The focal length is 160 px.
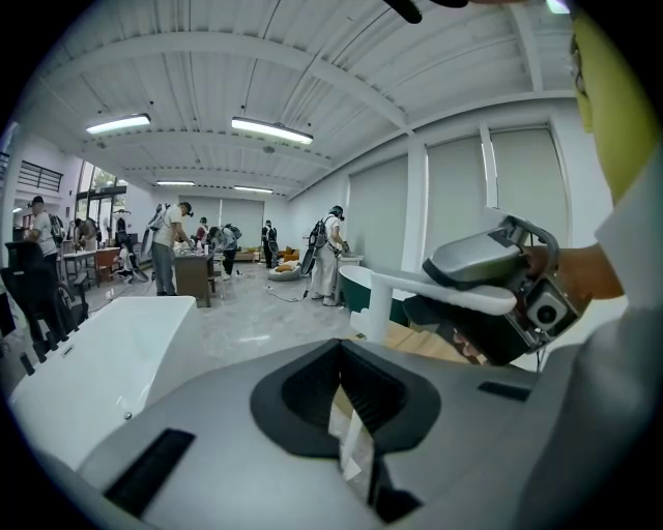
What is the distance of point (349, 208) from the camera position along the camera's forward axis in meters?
3.303

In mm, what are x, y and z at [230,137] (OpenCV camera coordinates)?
(-1878, -2283, 2041)

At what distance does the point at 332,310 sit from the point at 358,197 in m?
2.267

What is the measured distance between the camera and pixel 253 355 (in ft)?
3.880

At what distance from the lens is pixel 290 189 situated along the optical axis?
16.111 feet

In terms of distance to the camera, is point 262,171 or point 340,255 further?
point 262,171

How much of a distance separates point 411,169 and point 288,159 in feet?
9.133

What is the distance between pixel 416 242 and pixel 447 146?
4.702 feet

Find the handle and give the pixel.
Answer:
(440, 291)

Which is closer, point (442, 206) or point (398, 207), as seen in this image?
point (442, 206)

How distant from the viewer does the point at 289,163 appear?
335.9cm

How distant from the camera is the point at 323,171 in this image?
3.641 metres

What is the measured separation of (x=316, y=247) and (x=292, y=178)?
323.4 cm

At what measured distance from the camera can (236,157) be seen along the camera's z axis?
2890 mm

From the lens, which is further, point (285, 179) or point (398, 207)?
point (285, 179)

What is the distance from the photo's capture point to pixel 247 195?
440.1 cm

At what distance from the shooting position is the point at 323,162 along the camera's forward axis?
3.095 metres

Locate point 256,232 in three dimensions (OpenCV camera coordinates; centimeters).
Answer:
(-259.3, -103.4, 480.8)
